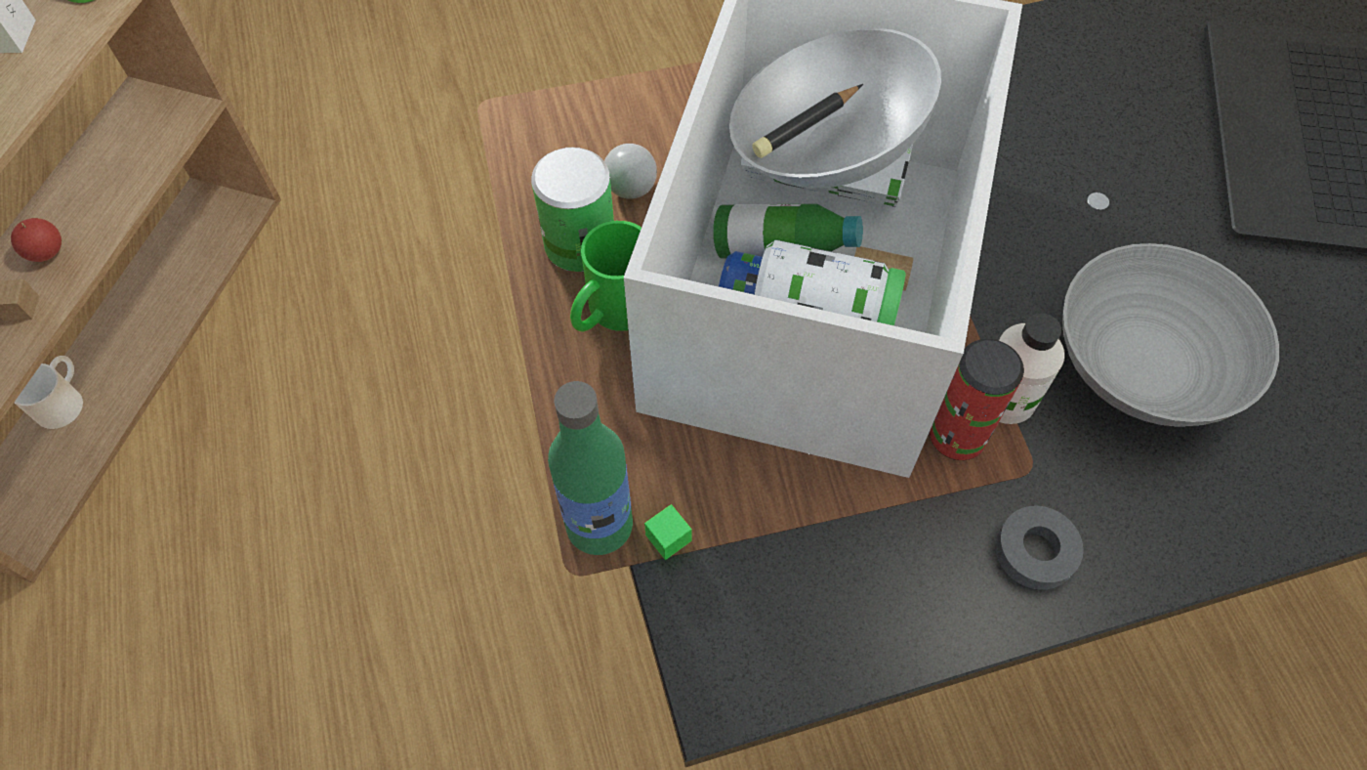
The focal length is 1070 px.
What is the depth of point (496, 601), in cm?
176.5
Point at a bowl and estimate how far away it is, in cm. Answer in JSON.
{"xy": [1169, 335], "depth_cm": 104.7}
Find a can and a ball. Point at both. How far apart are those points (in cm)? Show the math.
Can: at (570, 202), depth ≈ 99.5 cm
Ball: at (631, 170), depth ≈ 109.0 cm
Gap across the image ≈ 7.1 cm
Depth gap = 109.0 - 99.5 = 9.5 cm
Total distance = sqrt(gap across the image^2 + depth gap^2) = sqrt(7.1^2 + 9.5^2) = 11.9 cm
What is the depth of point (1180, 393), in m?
1.015
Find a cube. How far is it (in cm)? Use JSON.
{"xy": [668, 532], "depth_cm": 92.1}
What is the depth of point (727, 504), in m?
0.964
